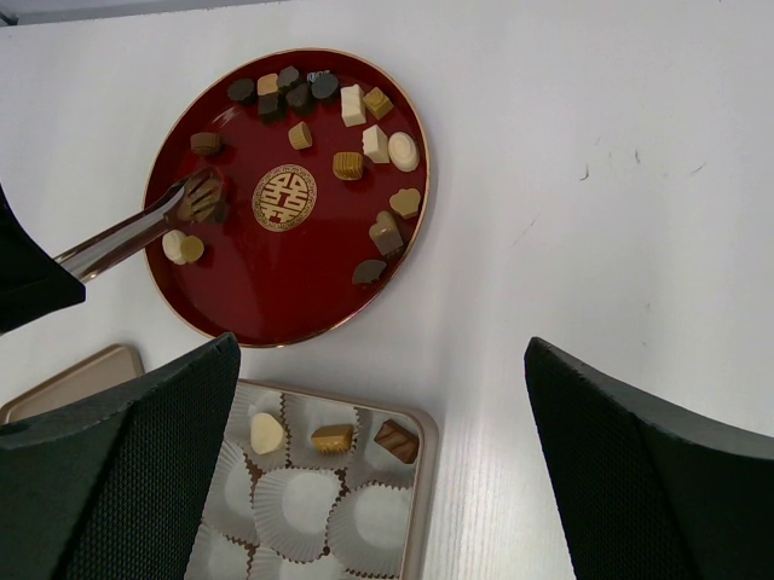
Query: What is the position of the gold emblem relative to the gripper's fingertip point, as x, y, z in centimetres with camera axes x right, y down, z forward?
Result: (-9.9, -11.4, 31.8)
